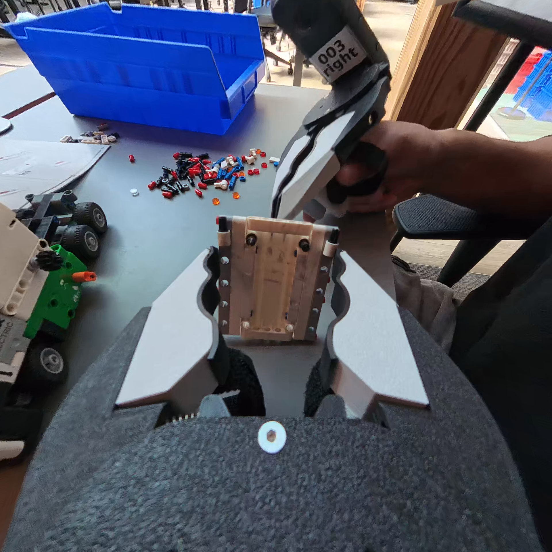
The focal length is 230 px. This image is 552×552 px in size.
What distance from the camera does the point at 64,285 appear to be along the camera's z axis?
6.60 inches

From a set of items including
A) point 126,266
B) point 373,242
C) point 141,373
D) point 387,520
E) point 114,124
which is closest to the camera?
point 387,520

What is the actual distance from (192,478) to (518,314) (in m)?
0.27

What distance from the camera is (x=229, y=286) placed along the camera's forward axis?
0.500 feet

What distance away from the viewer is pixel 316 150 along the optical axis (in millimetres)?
173

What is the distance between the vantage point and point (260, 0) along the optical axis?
2.59 metres

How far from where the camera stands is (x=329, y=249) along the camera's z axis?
0.14m

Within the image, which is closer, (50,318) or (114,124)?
(50,318)

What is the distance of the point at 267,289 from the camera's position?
15.4 cm

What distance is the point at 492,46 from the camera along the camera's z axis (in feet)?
1.59

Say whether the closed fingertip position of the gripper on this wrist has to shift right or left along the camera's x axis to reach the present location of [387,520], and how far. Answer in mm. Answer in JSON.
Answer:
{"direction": "right", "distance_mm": 19}

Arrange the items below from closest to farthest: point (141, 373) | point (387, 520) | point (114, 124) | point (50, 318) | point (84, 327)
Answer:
point (387, 520) → point (141, 373) → point (50, 318) → point (84, 327) → point (114, 124)

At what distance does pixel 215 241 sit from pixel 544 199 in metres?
0.37

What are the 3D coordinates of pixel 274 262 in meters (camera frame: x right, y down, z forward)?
(-0.001, -0.008, 0.148)

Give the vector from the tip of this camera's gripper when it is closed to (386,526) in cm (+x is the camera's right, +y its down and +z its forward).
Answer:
(1.8, 5.6, -11.4)

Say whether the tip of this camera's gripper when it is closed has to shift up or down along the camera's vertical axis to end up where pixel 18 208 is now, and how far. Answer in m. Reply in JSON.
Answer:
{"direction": "up", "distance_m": 0.052}

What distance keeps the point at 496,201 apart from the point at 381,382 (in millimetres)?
333

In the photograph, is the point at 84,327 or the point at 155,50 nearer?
the point at 84,327

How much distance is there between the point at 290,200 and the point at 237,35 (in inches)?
17.34

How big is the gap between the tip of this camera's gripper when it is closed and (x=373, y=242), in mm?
136

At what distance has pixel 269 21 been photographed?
2.28 m

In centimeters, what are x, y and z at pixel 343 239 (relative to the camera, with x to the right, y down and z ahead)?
(7.0, -3.8, 24.1)

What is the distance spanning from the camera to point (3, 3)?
3046 millimetres

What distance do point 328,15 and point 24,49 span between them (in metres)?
0.42

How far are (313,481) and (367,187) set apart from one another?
8.01 inches

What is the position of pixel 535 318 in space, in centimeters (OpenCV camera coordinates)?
(20.5, 3.3, 18.3)
